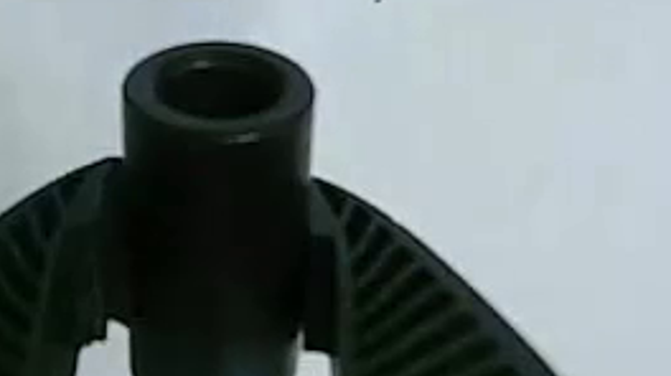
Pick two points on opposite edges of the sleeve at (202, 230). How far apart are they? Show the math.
Actual size: about 2.3 cm
Edge pixels: (116, 223), (314, 240)
Size in pixels = sqrt((314 - 116)^2 + (240 - 223)^2) = 199 px
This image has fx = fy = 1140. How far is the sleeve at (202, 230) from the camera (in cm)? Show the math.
Depth = focal length * actual size / size in pixels = 1140 * 2.3 / 199 = 13.2 cm
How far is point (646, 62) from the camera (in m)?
0.20
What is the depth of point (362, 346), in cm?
10.6
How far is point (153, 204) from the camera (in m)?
0.13
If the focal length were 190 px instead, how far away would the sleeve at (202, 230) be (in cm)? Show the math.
Depth = focal length * actual size / size in pixels = 190 * 2.3 / 199 = 2.2 cm
